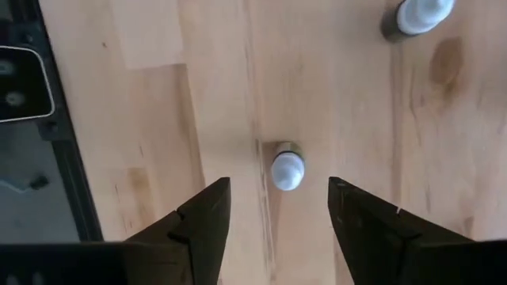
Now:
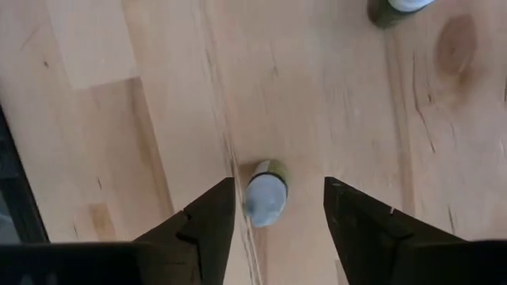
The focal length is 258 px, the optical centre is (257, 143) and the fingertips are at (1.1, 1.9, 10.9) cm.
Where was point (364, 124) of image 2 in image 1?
[367, 118]
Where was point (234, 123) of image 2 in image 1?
[263, 108]
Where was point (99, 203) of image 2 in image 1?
[139, 167]
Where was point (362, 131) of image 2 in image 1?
[365, 123]
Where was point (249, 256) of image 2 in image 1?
[264, 217]
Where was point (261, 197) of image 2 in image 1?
[283, 169]
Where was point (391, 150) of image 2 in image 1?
[387, 139]
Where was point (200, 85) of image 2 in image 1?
[237, 75]
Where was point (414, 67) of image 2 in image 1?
[413, 76]
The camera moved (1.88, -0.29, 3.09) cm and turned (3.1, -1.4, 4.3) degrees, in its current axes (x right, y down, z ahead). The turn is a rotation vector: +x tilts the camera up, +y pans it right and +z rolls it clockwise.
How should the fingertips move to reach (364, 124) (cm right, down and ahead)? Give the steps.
In image 1: (367, 118)
Lens distortion: small
Without the rotation = (367, 118) rotated by (-3.1, 1.4, -4.3) degrees = (372, 123)
Disparity in x = 372 - 364 = 8 px, too small to triangulate
Depth by eye ≈ 13.0 cm
Right of the camera = (x - centre x) · depth / focal length = (364 - 257) · 13.0 / 258 = 5.4 cm
Down from the camera = (y - centre y) · depth / focal length = (124 - 143) · 13.0 / 258 = -1.0 cm
From the fingertips = (right, down, depth) - fingertips = (5.4, -1.0, 13.0) - (1.1, 1.9, 10.9) = (4.3, -2.9, 2.1) cm
Between the fingers? no
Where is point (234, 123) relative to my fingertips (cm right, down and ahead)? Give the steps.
In image 1: (263, 108)
Lens distortion: small
Without the rotation = (263, 108) rotated by (-3.1, 1.4, -4.3) degrees = (267, 122)
Disparity in x = 267 - 234 = 33 px
Pixels from centre = 267 - 257 = 10 px
Depth = (focal length · move right - pixels from centre · move ahead) / disparity = (258 · 1.88 - 10 · 3.09) / 33 = (485.04 - 30.9) / 33 = 454.14 / 33 = 13.8 cm
Right of the camera = (x - centre x) · depth / focal length = (234 - 257) · 13.8 / 258 = -1.2 cm
Down from the camera = (y - centre y) · depth / focal length = (123 - 143) · 13.8 / 258 = -1.1 cm
From the fingertips = (right, down, depth) - fingertips = (-1.2, -1.1, 13.8) - (1.1, 1.9, 10.9) = (-2.3, -3.0, 2.9) cm
Between the fingers? no
